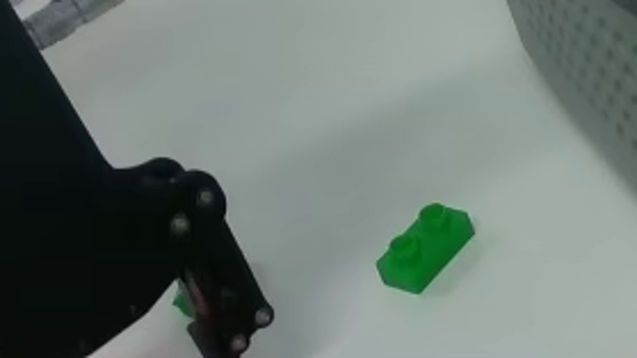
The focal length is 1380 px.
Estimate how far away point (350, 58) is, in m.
0.583
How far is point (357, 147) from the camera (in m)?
0.525
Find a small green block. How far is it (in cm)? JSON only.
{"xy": [423, 251], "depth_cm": 44.4}
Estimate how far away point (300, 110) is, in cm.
56.2
